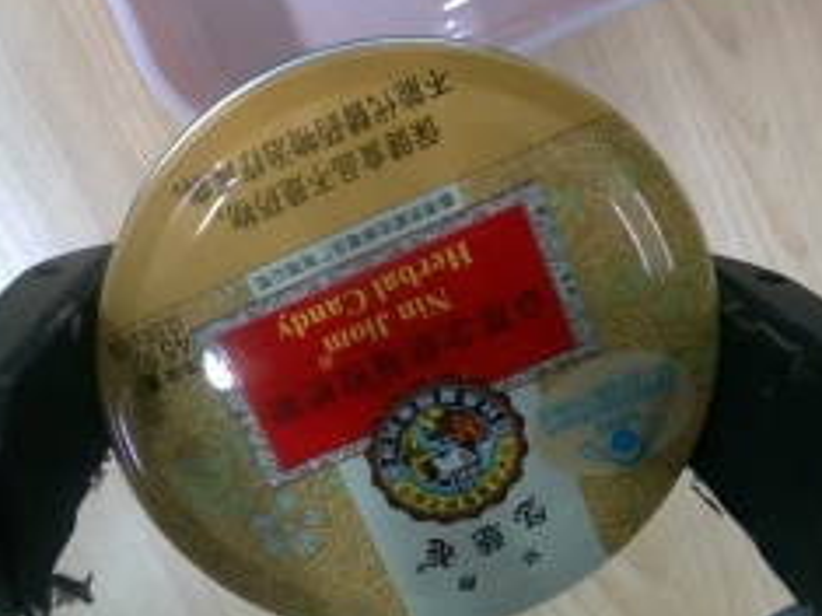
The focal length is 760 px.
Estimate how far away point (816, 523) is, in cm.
7.3
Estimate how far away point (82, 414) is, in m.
0.086
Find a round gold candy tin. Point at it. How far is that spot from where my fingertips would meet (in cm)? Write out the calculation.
Where the fingertips would meet: at (376, 320), depth ≈ 11.2 cm
Round gold candy tin: at (407, 330), depth ≈ 8.1 cm
Forward = object depth - fingertip depth = 8.1 - 11.2 = -3.1 cm
Right of the fingertips ≈ 0.1 cm
Down from the fingertips ≈ -0.1 cm
Distance = √(forward² + right² + down²) = √((-3.1)² + 0.1² + (-0.1)²) = 3.1 cm
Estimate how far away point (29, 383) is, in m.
0.073
